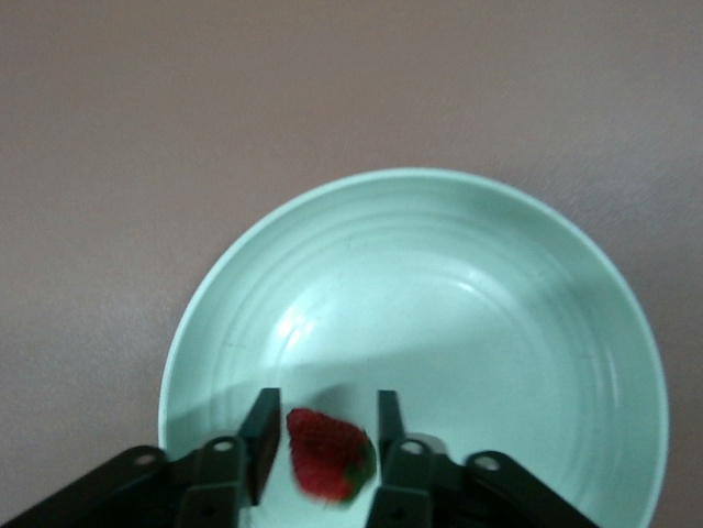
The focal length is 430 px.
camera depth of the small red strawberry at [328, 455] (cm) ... 14.1
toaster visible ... false
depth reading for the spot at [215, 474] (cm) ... 10.2
